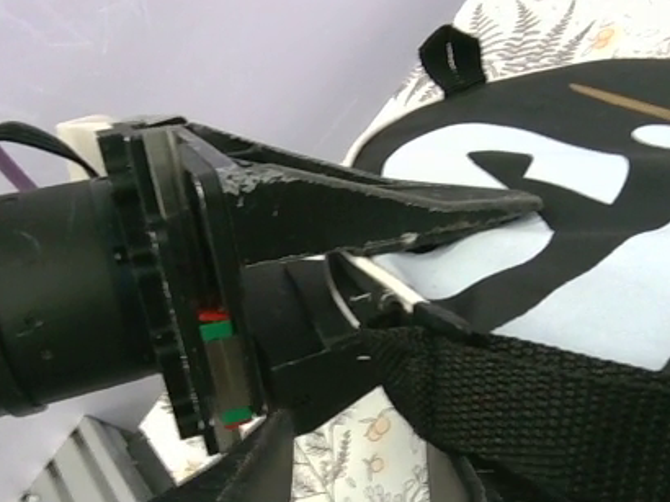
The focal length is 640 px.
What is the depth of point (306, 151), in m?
0.477
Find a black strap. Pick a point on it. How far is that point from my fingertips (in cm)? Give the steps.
Where the fingertips would meet: at (355, 430), depth ≈ 14.9 cm
Black strap: at (451, 58), depth ≈ 23.9 cm
Forward = object depth - fingertip depth = 23.9 - 14.9 = 9.0 cm
Right of the fingertips ≈ 3.5 cm
Down from the fingertips ≈ -12.8 cm
Total distance = √(forward² + right² + down²) = √(9.0² + 3.5² + (-12.8)²) = 16.0 cm
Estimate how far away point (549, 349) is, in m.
0.106
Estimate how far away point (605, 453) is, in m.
0.099
